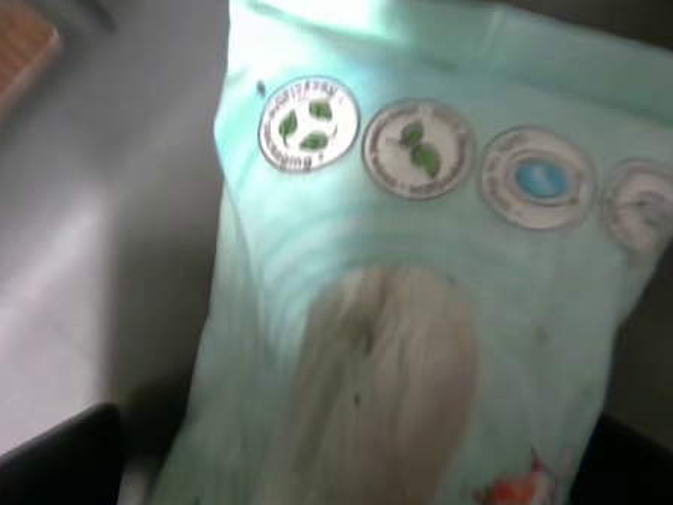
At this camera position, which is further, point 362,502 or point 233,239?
point 233,239

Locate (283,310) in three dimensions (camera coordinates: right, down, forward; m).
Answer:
(-0.010, 0.011, 0.090)

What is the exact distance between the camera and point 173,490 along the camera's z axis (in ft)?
0.30

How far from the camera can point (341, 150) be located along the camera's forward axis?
0.313 ft

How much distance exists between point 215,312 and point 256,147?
0.03 meters

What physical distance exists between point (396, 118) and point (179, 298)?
0.185 ft

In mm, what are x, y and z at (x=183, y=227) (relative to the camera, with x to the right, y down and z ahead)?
(-31, -5, 100)

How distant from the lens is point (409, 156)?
0.308 ft

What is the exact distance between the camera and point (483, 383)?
0.08 metres

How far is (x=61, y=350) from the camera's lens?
100mm

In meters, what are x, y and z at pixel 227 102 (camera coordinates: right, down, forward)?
(-0.022, -0.031, 0.100)

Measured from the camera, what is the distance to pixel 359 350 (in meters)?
0.08

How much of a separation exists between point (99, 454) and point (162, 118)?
0.214ft

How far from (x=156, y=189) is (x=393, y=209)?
0.05 m

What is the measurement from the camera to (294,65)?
101mm

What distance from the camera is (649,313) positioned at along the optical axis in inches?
3.84

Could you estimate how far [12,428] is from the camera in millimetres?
100

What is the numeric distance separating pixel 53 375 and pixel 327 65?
3.34 inches
